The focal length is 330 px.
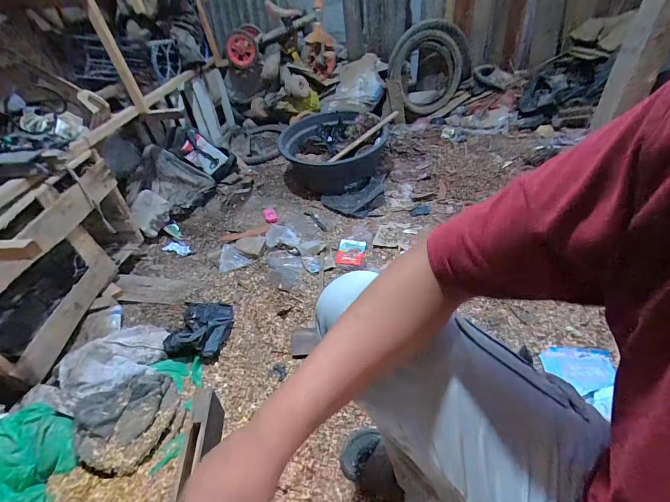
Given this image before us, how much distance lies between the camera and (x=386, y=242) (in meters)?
1.292

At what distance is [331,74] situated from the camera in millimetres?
2428

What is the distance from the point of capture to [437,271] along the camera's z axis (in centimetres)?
33.8

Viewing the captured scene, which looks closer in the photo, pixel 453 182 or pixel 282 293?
pixel 282 293

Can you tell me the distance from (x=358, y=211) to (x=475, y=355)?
1135 millimetres

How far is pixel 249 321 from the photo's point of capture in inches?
41.05

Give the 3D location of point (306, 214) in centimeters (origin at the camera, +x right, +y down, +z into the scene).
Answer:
(-12.9, -16.7, 151.9)

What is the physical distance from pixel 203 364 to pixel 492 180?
144.5 centimetres

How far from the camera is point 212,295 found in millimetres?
1173

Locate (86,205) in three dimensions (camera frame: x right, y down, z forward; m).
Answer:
(-0.752, -0.138, 1.011)

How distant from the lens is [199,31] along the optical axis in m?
1.943

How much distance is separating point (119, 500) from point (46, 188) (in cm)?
79.5

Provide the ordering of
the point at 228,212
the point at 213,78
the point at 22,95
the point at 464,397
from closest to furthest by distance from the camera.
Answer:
the point at 464,397, the point at 22,95, the point at 228,212, the point at 213,78

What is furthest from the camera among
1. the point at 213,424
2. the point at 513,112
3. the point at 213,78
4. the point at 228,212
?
the point at 513,112

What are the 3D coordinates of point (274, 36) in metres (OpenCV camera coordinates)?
(-0.401, -1.425, 2.222)

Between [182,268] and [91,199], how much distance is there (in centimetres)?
38.2

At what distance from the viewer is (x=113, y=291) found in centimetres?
110.8

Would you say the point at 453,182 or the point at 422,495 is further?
the point at 453,182

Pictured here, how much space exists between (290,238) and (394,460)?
91.2 centimetres

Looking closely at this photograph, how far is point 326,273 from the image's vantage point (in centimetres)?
120.2

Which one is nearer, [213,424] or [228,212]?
[213,424]

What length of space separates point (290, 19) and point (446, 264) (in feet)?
7.007

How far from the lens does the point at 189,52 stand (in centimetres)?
181.6
